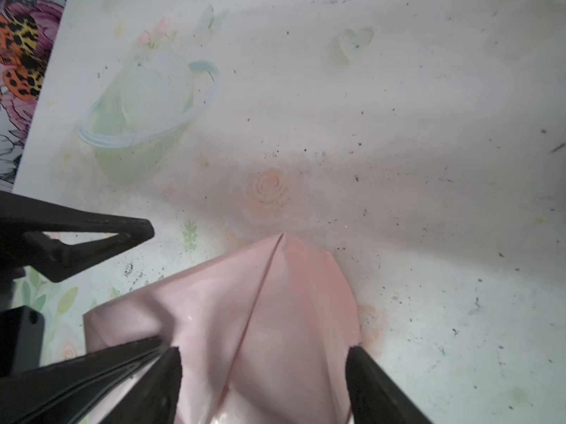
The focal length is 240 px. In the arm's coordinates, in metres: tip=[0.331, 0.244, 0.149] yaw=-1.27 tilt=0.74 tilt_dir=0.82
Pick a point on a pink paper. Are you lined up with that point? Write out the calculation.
Pink paper: at (257, 314)
Where the gripper would land, going straight down: (266, 356)
Gap right in the picture ≈ -0.004 m
Gap up in the picture ≈ 0.015 m
Picture right, in the arm's axes = (cos(yaw), sin(yaw)) = (cos(-1.27), sin(-1.27)) = (0.296, -0.955)
Picture up, in the arm's axes = (-sin(yaw), cos(yaw)) = (0.955, 0.296)
Move = gap right × picture right + gap up × picture up = -0.004 × (0.296, -0.955) + 0.015 × (0.955, 0.296) = (0.013, 0.008) m
Goal = tip + move = (0.331, 0.244) + (0.013, 0.008) = (0.344, 0.252) m
Distance to move = √(0.013² + 0.008²) = 0.015 m
Lined up (within 0.02 m)? 0.015 < 0.02, so yes
